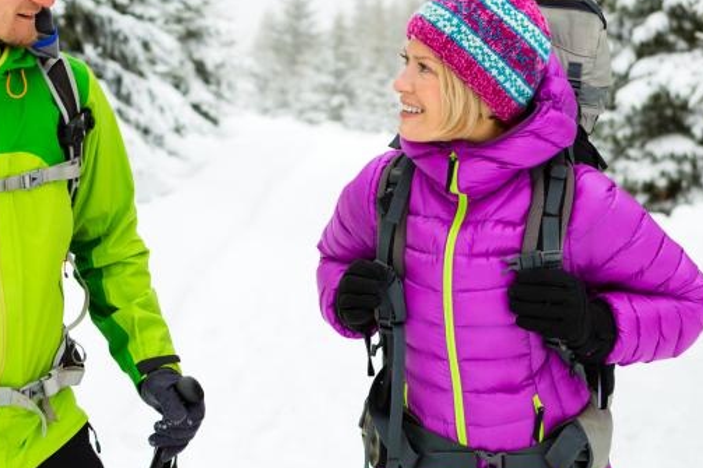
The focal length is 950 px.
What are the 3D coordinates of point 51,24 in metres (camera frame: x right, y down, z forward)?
(-0.81, -0.56, 2.46)

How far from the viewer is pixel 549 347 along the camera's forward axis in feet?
8.38

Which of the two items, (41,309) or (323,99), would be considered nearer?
(41,309)

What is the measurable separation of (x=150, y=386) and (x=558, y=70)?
1.39 m

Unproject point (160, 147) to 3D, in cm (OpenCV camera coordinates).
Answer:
(-287, -129, 1407)

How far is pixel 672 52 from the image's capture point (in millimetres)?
13503

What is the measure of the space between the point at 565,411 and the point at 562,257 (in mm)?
418

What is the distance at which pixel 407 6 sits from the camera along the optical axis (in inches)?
2422

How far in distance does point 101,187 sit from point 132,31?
980 cm

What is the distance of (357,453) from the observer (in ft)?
20.5

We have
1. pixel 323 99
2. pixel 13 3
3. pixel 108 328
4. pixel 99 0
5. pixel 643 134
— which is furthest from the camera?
pixel 323 99

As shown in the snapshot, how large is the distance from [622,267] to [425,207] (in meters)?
0.52

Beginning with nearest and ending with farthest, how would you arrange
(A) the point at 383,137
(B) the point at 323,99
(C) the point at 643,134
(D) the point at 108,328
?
(D) the point at 108,328
(C) the point at 643,134
(A) the point at 383,137
(B) the point at 323,99

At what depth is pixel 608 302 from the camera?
2496 mm

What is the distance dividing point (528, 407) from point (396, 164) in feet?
2.40

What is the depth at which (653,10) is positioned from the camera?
1341cm

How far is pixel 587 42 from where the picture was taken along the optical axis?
9.13 feet

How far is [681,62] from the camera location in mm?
12701

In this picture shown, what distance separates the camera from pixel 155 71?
1506cm

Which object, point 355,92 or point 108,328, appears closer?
point 108,328

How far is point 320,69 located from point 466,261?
52.9 meters

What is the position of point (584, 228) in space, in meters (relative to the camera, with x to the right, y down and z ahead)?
(0.59, -0.02, 2.51)
